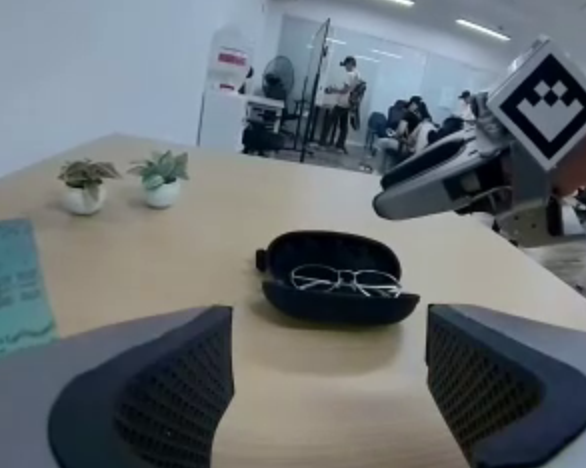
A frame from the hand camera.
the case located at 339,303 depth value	0.284 m.
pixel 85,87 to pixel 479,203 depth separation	0.456 m.
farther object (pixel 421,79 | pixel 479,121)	Pixel 421,79.
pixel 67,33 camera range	0.535 m.
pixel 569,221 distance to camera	0.198 m.
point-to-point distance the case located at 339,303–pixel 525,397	0.233 m.
